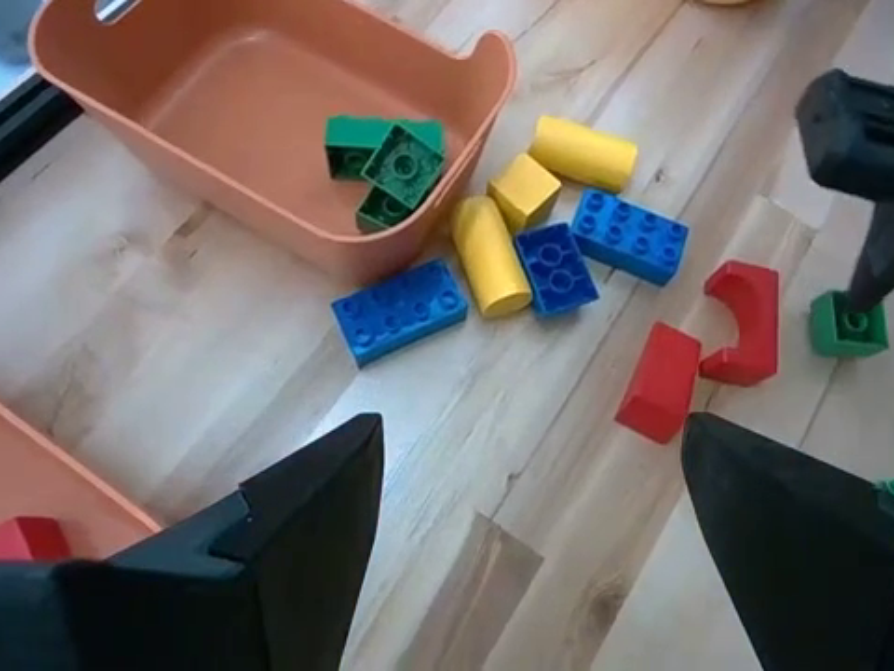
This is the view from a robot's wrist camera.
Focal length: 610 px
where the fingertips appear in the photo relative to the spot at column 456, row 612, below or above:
above
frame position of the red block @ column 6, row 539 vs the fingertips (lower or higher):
lower
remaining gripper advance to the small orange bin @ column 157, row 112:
28 cm
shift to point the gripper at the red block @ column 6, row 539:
21 cm to the left, 11 cm down
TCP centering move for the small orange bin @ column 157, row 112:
20 cm to the left, 6 cm up
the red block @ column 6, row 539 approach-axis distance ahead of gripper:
11 cm
